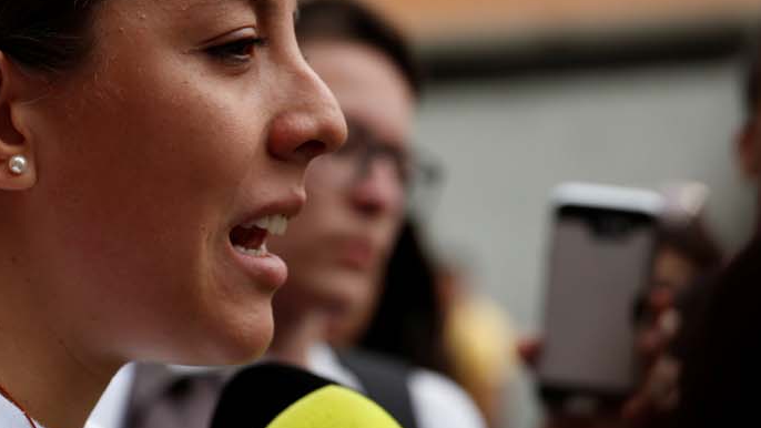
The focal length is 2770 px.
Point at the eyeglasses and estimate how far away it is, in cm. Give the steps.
Position in the image: (386, 152)
Opposite edges: (328, 154), (443, 177)
Size in the image = sqrt((443 - 328)**2 + (177 - 154)**2) = 117 px
Physical size ~ 9.2 cm
Depth = focal length * physical size / size in the image = 2770 * 9.2 / 117 = 217.8 cm
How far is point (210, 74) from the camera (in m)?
1.367
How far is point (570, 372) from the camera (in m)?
1.852
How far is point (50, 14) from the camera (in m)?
1.369
